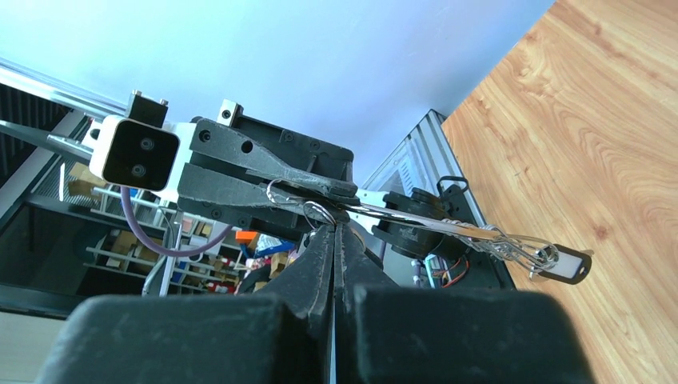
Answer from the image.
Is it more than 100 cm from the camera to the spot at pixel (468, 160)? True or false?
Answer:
False
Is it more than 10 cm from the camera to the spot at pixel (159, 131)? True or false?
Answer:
True
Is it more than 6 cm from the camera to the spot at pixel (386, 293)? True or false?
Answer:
False
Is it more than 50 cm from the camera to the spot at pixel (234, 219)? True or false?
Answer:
False
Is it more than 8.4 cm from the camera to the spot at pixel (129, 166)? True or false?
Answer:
True
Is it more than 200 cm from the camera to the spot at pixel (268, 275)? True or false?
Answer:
True
